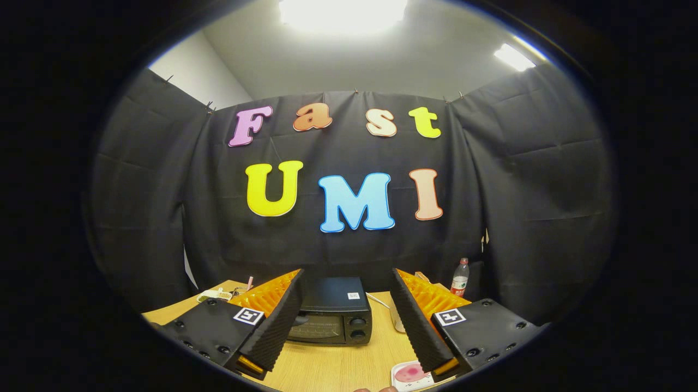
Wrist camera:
In this photo, of the surface at [467, 185] and the small black box-shaped toaster oven at [332, 316], the one closer to the camera is the small black box-shaped toaster oven at [332, 316].
The distance separating the small black box-shaped toaster oven at [332, 316] and the surface at [360, 148] is roughly 833 millimeters.
Straight-line distance, the surface at [395, 323] to the surface at [467, 185]: 837 millimeters.
The surface at [372, 253] is at a depth of 786 millimeters.
Measured from the camera, the surface at [386, 269] is 778 millimeters away.
The picture puts the surface at [398, 258] at a depth of 792 millimeters.
The real-world distance between the surface at [372, 253] and the surface at [386, 269] is approximately 123 millimeters.
The distance from the camera to the surface at [360, 148] comes out to 878 millimeters.
